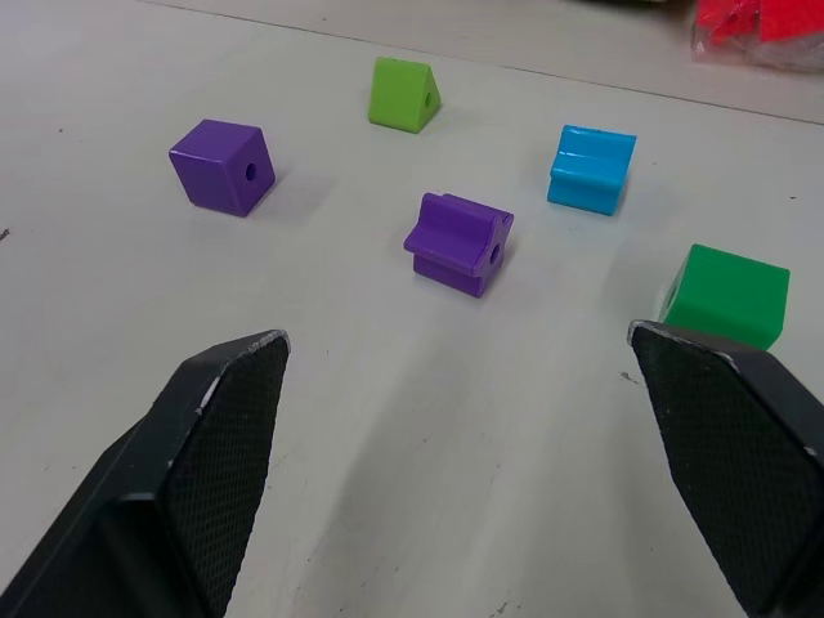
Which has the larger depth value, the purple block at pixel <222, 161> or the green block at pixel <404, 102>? The green block sits farther back.
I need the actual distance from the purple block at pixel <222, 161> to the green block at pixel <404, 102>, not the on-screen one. They're about 10.1 cm apart.
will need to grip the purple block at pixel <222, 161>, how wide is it Close to 4.4 cm.
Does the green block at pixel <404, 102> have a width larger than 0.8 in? yes
